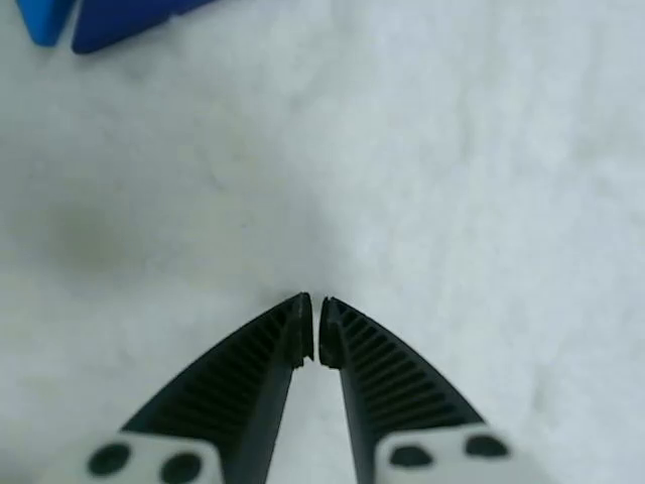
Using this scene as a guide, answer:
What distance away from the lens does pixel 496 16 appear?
0.331 feet

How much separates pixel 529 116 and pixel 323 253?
0.06 metres

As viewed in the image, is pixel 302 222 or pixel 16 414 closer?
pixel 302 222

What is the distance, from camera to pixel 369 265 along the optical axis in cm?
12.3

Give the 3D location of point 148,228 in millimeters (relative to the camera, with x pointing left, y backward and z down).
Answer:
(44, -120, -2)

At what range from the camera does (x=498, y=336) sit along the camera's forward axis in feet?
0.43

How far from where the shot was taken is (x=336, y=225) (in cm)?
11.9

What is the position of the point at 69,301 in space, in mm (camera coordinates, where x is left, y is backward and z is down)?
(69, -128, 19)

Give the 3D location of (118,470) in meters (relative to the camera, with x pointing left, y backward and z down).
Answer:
(0.030, -0.070, 0.036)

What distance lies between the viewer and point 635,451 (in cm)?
15.0

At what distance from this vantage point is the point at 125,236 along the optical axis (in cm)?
12.1

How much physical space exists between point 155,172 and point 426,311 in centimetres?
8.1

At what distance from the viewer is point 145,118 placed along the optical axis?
10.9 centimetres

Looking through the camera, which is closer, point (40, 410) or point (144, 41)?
point (144, 41)

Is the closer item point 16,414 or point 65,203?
point 65,203

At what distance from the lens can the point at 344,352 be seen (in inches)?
4.00

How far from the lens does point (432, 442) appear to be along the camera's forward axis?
74mm

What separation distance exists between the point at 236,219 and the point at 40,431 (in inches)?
3.85

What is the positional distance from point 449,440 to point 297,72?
0.266 ft

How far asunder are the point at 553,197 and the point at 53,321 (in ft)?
0.46

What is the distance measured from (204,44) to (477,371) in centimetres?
11.5
